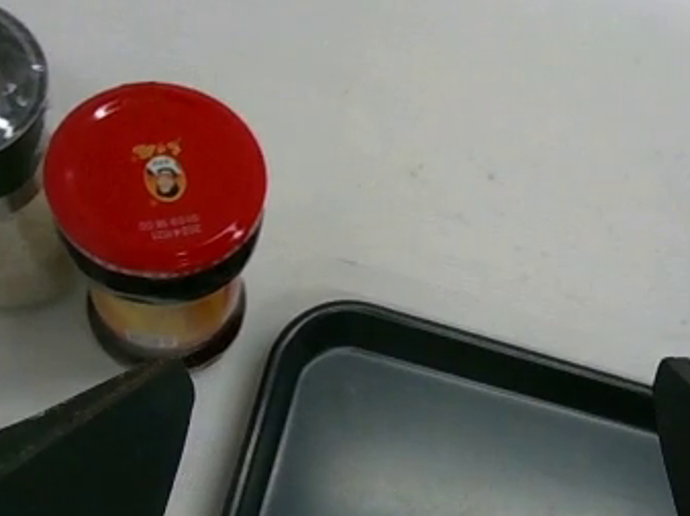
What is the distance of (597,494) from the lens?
37.5 cm

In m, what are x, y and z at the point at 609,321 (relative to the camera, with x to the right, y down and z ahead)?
(0.143, 0.034, 0.415)

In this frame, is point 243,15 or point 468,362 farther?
point 243,15

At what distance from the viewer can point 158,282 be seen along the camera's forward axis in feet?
0.828

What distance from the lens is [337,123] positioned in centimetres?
43.4

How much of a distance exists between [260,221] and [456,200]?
188mm

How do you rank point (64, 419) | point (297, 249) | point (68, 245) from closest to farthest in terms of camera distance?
point (64, 419), point (68, 245), point (297, 249)

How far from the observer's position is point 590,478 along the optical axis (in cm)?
37.7

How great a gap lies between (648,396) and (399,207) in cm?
16.0

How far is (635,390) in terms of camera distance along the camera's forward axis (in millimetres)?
377

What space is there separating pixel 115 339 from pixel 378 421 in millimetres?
122

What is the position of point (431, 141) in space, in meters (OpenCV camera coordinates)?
(0.049, -0.064, 0.440)

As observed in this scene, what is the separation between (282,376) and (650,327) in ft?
0.670

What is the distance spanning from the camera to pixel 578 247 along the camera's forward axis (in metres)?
0.430

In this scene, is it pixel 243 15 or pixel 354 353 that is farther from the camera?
pixel 243 15

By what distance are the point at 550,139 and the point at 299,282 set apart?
6.86 inches

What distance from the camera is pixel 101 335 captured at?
35.0cm

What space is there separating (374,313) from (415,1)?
21.2 cm

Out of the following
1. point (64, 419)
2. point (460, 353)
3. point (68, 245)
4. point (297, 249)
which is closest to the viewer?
point (64, 419)

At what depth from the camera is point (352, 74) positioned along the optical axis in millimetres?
449

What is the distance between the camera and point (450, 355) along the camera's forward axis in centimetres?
37.7

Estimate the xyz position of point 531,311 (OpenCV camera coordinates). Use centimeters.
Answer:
(9.8, 2.8, 40.9)

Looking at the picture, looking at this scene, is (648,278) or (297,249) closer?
(297,249)
